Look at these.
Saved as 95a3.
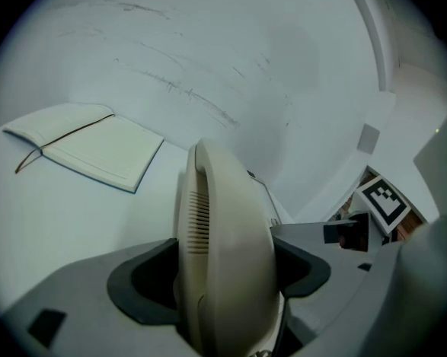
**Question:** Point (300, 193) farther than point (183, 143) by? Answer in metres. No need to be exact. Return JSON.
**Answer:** {"estimate_m": 0.37}

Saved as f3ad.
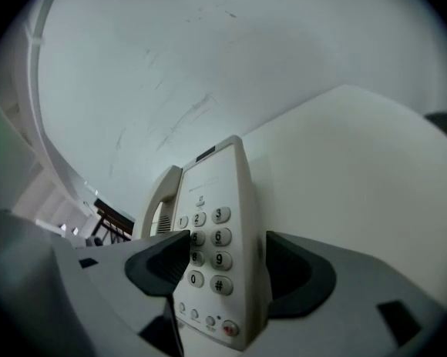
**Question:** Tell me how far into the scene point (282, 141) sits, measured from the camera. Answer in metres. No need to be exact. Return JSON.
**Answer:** {"estimate_m": 0.20}

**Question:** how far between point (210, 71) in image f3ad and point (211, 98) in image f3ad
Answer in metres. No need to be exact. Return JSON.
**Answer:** {"estimate_m": 0.07}

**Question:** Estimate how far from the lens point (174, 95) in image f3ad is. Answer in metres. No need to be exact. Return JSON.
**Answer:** {"estimate_m": 0.26}

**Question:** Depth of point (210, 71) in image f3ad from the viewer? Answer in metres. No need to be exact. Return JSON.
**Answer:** {"estimate_m": 0.21}

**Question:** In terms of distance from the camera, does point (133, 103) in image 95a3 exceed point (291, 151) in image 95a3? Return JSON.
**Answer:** {"estimate": false}

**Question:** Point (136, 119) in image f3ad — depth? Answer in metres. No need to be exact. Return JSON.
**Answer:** {"estimate_m": 0.32}

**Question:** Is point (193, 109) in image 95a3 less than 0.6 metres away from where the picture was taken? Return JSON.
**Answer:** {"estimate": true}

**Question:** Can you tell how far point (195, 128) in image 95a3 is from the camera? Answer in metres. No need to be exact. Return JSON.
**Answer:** {"estimate_m": 0.30}

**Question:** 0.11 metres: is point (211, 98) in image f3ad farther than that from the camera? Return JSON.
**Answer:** {"estimate": true}

